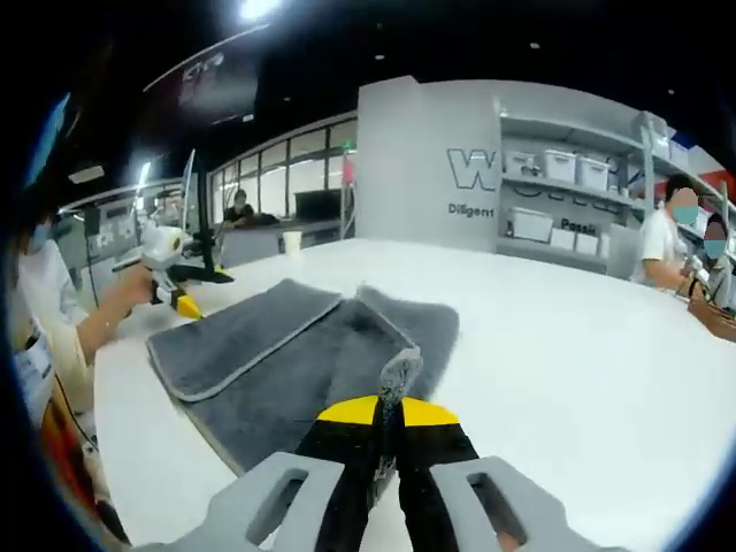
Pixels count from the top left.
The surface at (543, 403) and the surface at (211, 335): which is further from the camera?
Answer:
the surface at (211, 335)
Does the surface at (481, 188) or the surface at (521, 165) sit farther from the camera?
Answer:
the surface at (481, 188)
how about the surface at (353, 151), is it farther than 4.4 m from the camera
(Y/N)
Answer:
N
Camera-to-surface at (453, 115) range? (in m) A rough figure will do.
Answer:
2.2 m
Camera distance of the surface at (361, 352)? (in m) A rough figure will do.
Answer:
0.3 m
